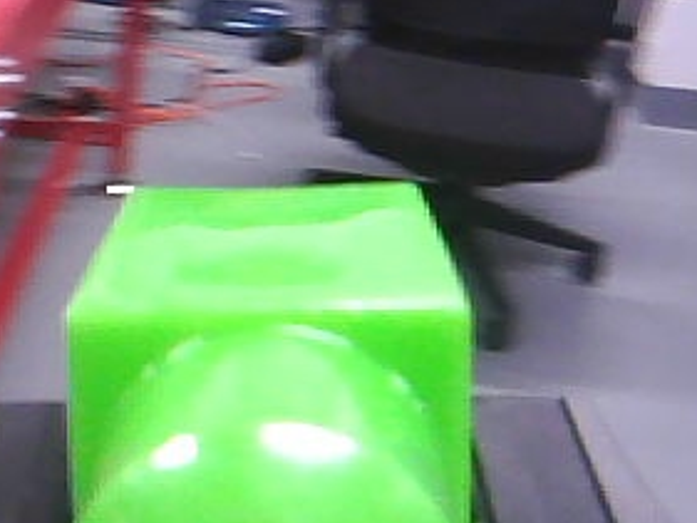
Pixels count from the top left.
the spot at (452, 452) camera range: 0.095 m
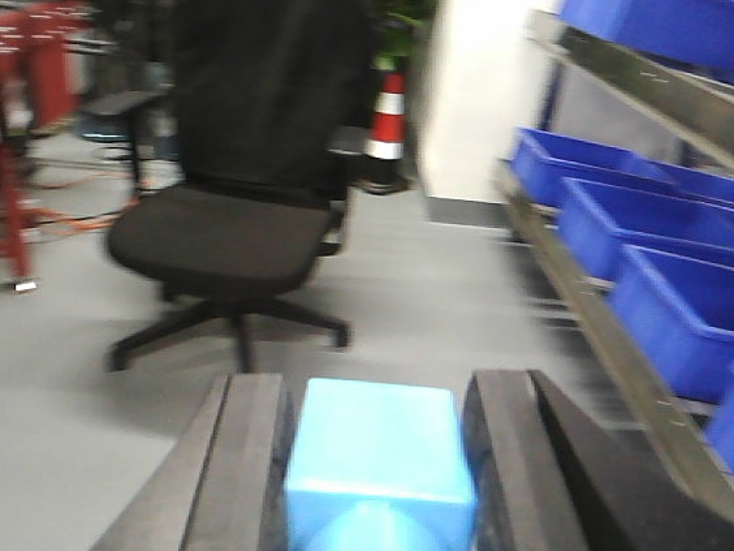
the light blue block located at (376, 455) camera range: 0.102 m
